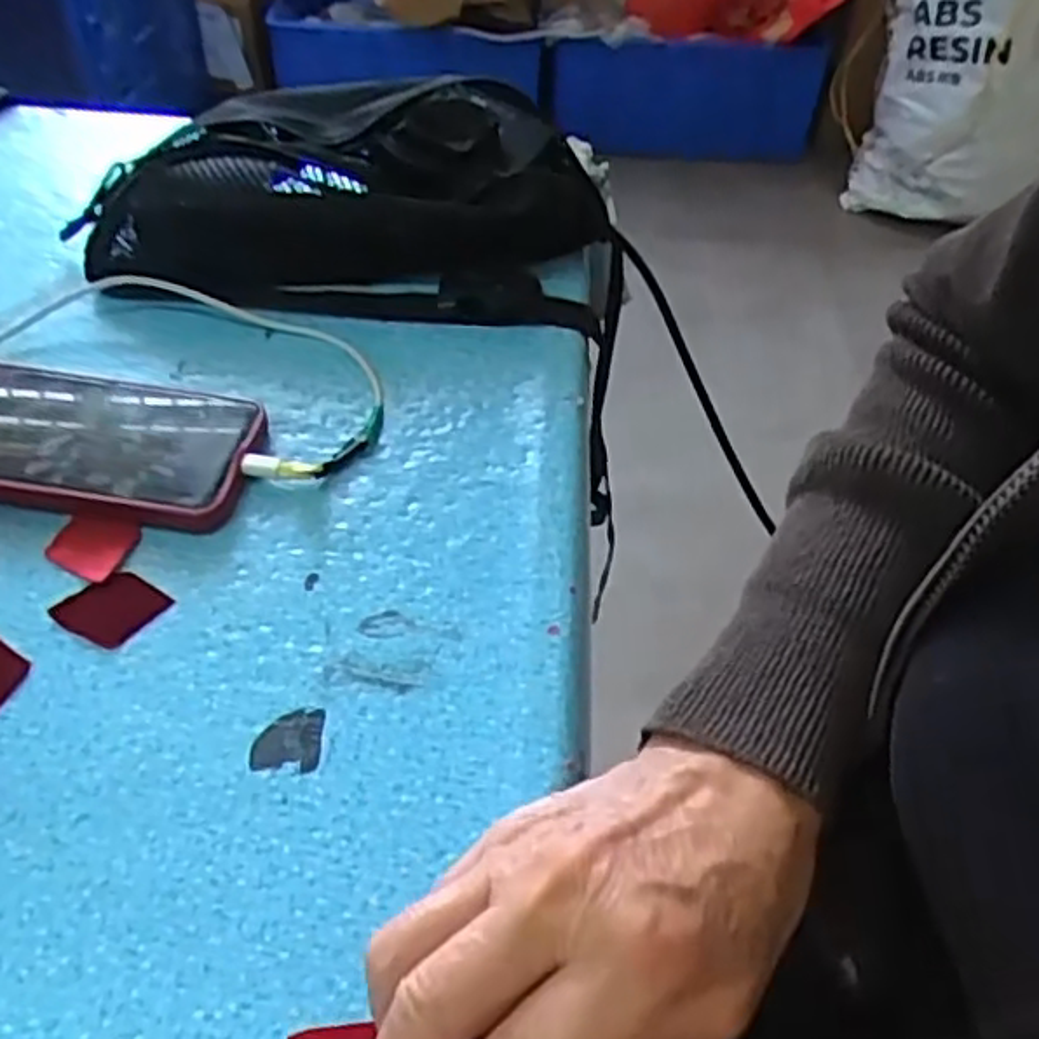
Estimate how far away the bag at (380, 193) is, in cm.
55.9
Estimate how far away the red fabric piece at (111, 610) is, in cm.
40.7
